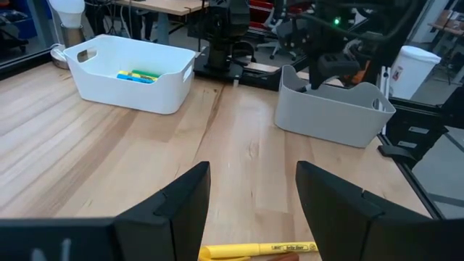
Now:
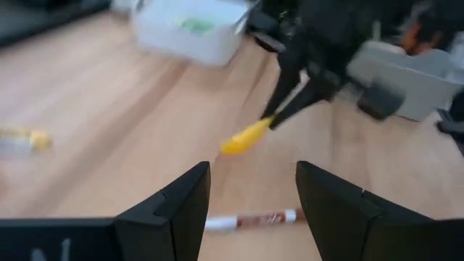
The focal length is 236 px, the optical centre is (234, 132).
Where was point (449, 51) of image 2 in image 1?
[377, 84]
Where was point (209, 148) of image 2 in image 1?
hidden
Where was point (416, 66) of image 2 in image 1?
[352, 97]
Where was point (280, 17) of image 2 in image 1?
[227, 60]
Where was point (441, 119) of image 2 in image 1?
[382, 144]
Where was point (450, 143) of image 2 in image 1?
[393, 165]
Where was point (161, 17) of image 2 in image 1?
[106, 67]
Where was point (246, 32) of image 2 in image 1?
[195, 79]
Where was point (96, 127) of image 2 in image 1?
[23, 198]
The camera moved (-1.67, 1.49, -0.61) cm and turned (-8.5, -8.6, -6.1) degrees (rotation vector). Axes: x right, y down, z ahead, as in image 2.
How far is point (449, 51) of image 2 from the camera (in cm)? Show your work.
In image 1: (377, 84)
Lens distortion: small
Corrected for the turn = (377, 84) rotated by (8.5, 8.6, 6.1) degrees = (445, 58)
Shift in y = 58 - 51 = 7 px, too small to triangulate
Depth by eye ≈ 44.9 cm
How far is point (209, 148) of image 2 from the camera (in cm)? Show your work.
In image 1: hidden, so can't triangulate
Depth by eye ≈ 29.0 cm
